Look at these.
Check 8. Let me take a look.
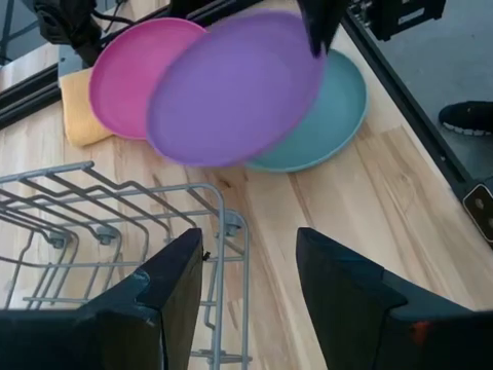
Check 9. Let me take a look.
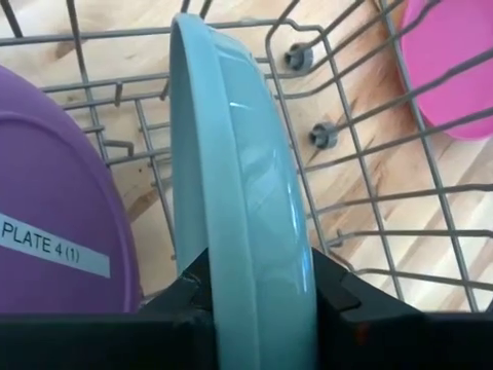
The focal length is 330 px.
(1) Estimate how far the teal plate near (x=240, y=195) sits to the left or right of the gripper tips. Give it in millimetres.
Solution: 6 mm left, more or less.
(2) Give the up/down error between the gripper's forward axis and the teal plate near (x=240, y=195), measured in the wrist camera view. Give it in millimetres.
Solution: It's 32 mm up.
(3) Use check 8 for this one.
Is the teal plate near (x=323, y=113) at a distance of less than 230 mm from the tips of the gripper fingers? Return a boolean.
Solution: False
